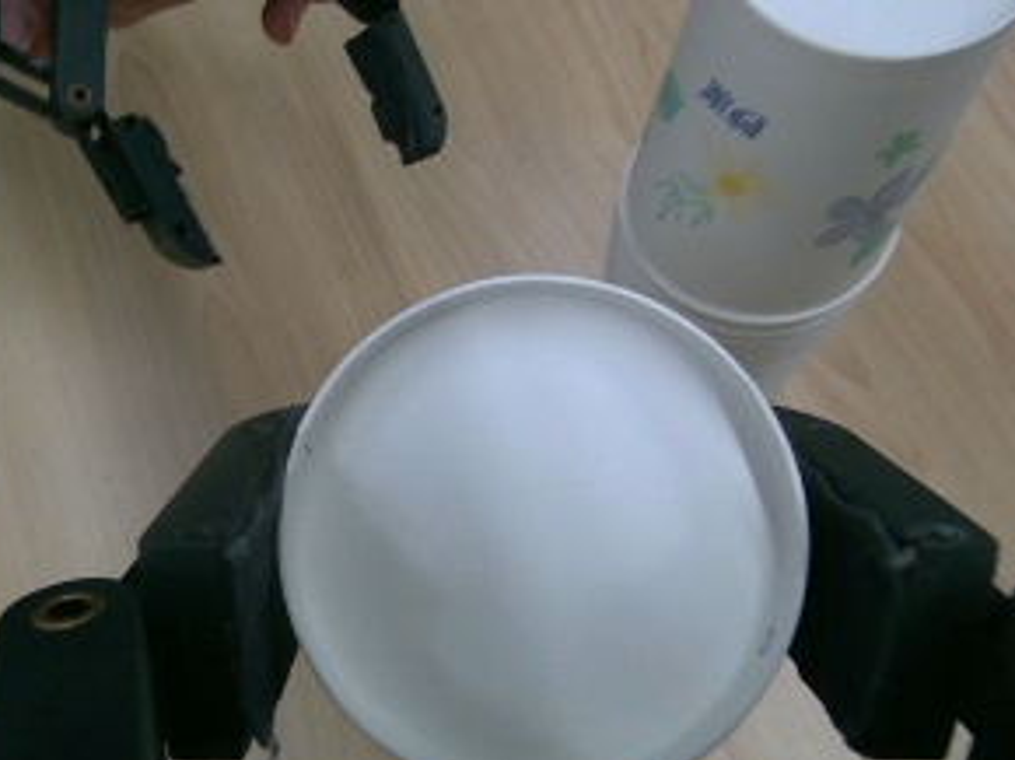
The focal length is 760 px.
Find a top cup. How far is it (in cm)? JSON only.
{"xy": [817, 92], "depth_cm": 13.5}
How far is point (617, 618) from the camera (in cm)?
7.9
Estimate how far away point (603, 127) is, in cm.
33.5
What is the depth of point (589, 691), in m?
0.078
